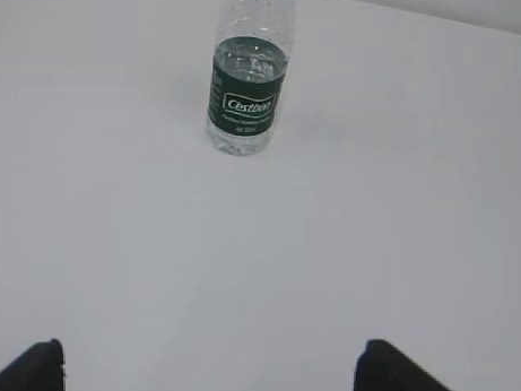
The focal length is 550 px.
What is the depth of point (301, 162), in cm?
48.5
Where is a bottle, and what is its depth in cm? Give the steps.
Location: (249, 74)
Endpoints: (212, 64), (285, 77)
Apparent size = √((285 - 212)² + (77 - 64)²) = 74 px
Physical size ≈ 5.8 cm
Distance from the camera = focal length × physical size / apparent size = 550 × 5.8 / 74 = 43.1 cm
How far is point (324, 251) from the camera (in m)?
0.428
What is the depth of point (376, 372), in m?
0.108
